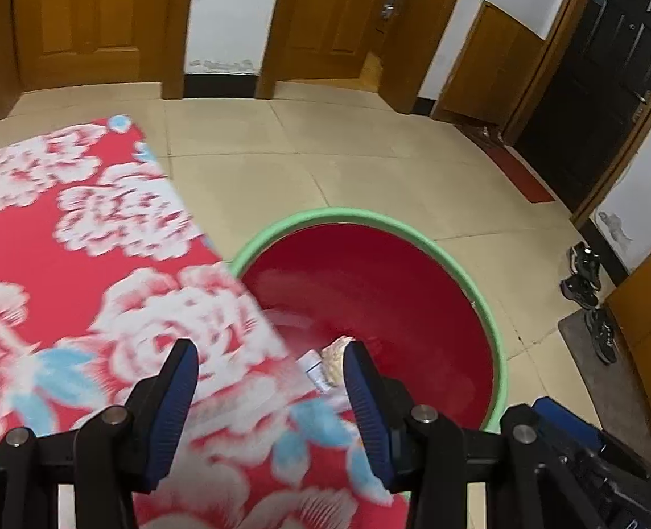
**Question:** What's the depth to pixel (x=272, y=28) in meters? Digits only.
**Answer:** 1.29

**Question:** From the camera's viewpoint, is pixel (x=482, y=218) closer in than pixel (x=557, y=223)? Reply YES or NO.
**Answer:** YES.

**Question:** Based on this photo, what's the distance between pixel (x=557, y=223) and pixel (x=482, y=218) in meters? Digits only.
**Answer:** 0.78

